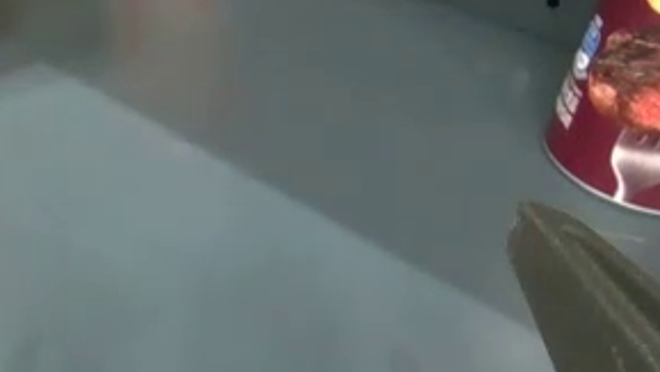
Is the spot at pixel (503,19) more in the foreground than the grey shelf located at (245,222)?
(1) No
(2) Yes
(1) No
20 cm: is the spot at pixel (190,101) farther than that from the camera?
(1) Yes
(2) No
(1) Yes
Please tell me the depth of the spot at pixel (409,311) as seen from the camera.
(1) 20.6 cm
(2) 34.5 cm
(1) 20.6 cm
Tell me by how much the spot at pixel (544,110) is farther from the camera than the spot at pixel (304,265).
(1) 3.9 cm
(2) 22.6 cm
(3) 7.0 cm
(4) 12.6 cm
(3) 7.0 cm
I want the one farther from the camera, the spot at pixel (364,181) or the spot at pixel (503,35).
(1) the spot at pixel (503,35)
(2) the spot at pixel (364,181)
(1) the spot at pixel (503,35)
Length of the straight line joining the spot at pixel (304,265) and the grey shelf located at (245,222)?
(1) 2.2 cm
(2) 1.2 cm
(1) 2.2 cm
